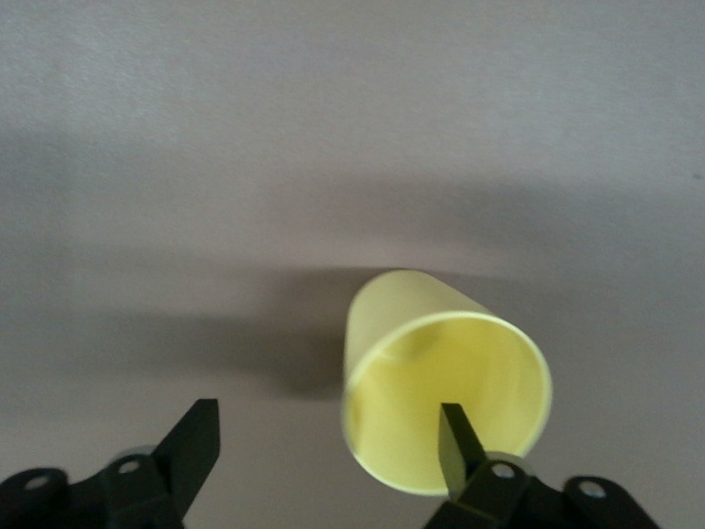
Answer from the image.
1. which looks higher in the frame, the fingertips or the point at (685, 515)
the fingertips
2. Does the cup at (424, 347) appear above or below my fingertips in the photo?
above
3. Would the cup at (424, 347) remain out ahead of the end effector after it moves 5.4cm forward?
yep
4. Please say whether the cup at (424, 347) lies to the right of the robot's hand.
yep
